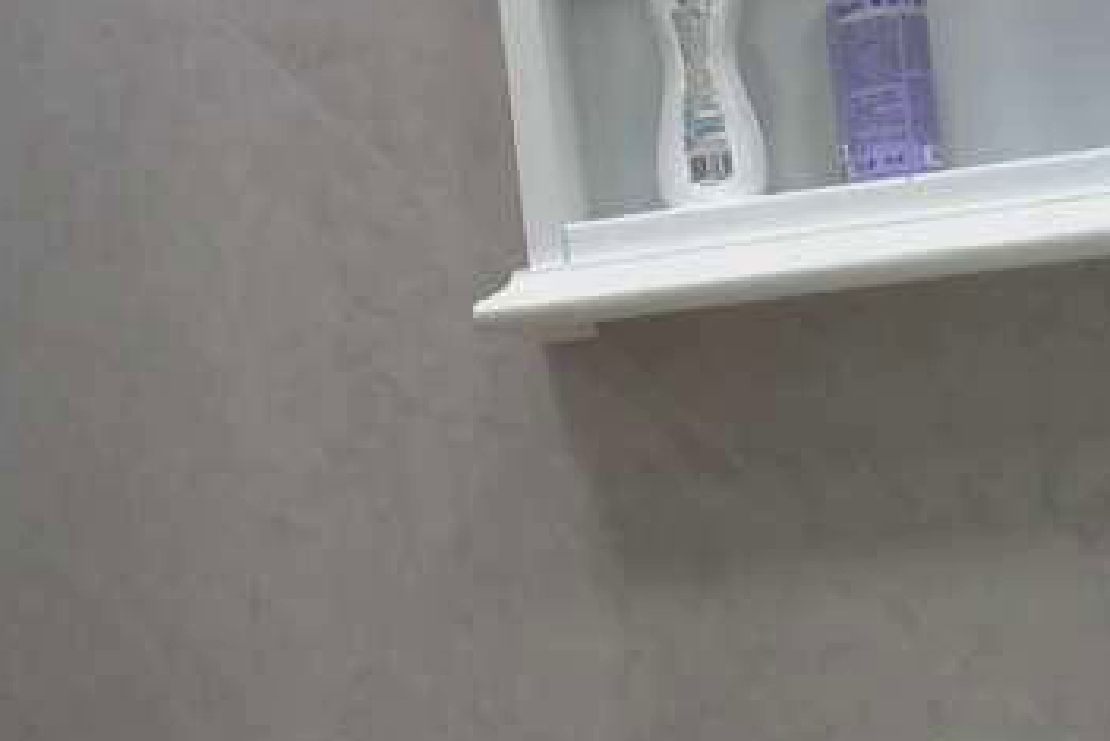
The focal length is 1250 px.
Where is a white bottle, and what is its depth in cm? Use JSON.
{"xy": [704, 96], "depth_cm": 55.4}
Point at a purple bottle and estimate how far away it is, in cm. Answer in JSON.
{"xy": [884, 48], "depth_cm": 54.5}
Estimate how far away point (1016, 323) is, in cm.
59.7
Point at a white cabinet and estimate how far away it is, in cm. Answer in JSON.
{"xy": [830, 253], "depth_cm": 49.8}
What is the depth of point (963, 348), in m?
0.602
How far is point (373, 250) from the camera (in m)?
0.656
